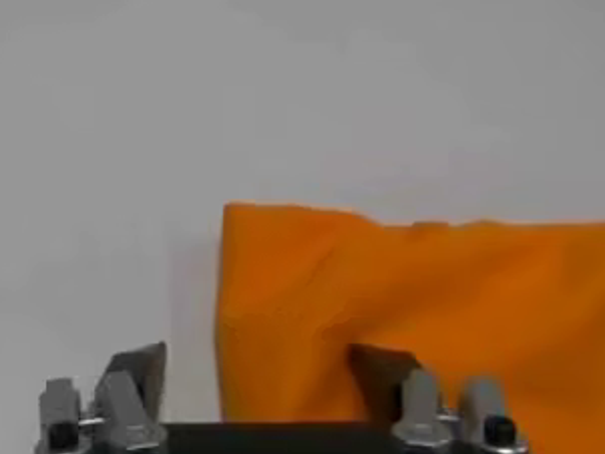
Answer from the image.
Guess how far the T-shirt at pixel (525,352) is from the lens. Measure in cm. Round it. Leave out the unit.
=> 29
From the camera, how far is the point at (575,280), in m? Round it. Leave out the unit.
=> 0.32
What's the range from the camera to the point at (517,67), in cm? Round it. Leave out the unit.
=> 48
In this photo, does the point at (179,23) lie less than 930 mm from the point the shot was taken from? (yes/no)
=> Yes.
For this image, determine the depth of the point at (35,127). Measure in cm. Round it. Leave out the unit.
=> 30
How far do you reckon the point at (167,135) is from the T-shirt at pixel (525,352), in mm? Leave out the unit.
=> 191
